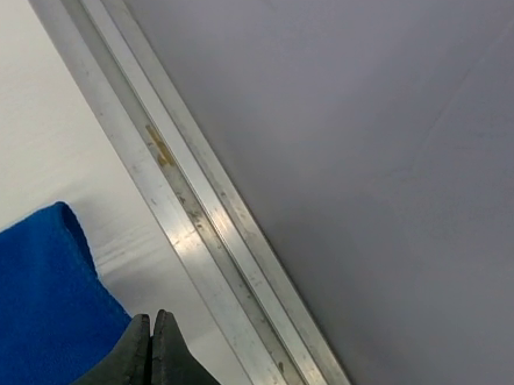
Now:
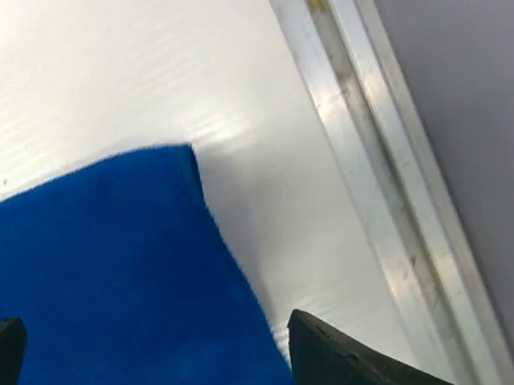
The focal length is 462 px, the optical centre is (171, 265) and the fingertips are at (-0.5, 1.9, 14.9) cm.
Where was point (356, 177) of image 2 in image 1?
[216, 299]
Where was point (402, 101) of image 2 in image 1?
[250, 229]
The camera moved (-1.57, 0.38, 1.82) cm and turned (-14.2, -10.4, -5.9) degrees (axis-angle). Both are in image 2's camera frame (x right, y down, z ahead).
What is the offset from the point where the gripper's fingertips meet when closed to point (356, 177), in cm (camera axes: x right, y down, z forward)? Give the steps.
Same point in image 1: (216, 299)
Lens distortion: small
Corrected for the turn = (216, 299) rotated by (14.2, 10.4, 5.9) degrees = (307, 192)
Shift in x = 307 - 356 = -49 px
Pixels from centre = 307 - 171 = 136 px
Depth = (focal length × move right - pixels from centre × move ahead) / shift = (462 × (-1.57) - 136 × 1.82) / (-49) = (-725.34 - 247.52) / (-49) = -972.86 / (-49) = 19.9 cm
Right of the camera = (x - centre x) × depth / focal length = (356 - 171) × 19.9 / 462 = 8.0 cm
Down from the camera = (y - centre y) × depth / focal length = (177 - 265) × 19.9 / 462 = -3.8 cm
From the fingertips = (right, down, depth) - fingertips = (8.0, -3.8, 19.9) - (-0.5, 1.9, 14.9) = (8.5, -5.7, 5.0) cm
Would closing now pinch that exact spot? no
